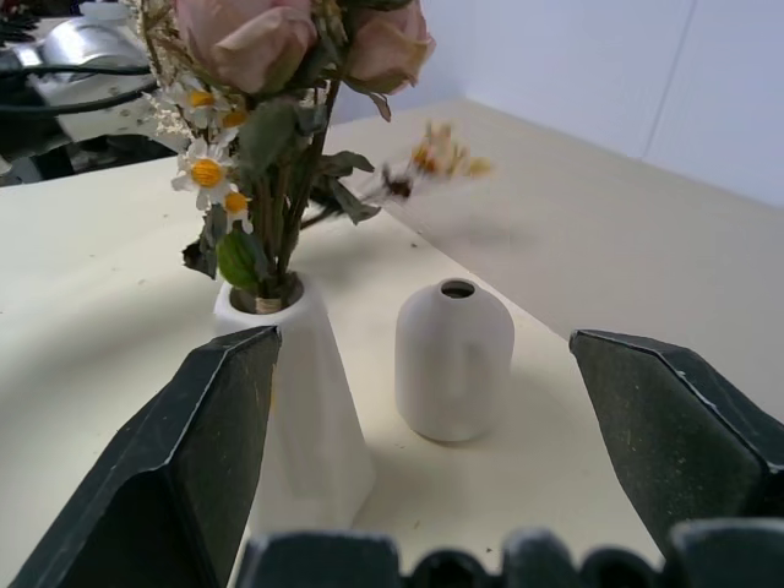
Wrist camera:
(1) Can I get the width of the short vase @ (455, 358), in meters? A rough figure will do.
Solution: The short vase @ (455, 358): about 0.07 meters.
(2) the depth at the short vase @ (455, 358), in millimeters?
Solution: Around 264 millimeters.
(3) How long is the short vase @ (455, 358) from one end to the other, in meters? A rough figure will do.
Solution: About 0.10 meters.
